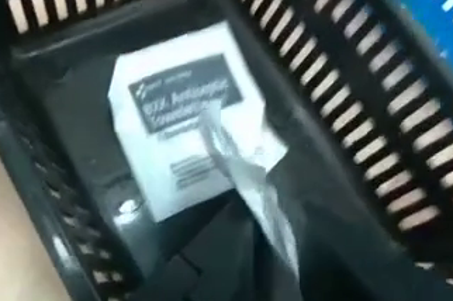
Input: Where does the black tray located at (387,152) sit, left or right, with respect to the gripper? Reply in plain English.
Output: Going by the photo, right.
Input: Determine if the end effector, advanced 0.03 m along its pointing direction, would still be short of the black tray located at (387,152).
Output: Yes
